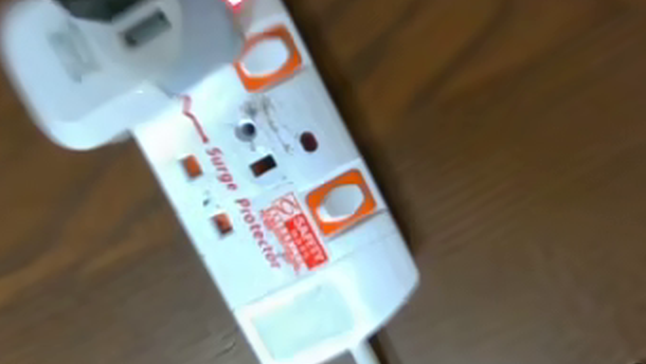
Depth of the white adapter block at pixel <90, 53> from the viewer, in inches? 6.8 inches.
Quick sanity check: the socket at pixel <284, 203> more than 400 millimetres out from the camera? nope
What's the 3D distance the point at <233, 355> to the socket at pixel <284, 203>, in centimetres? It comes to 7.5 centimetres.
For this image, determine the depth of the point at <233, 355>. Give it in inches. Estimated at 9.6 inches.
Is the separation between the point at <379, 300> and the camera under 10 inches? yep
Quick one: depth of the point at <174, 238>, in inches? 9.4 inches or so.
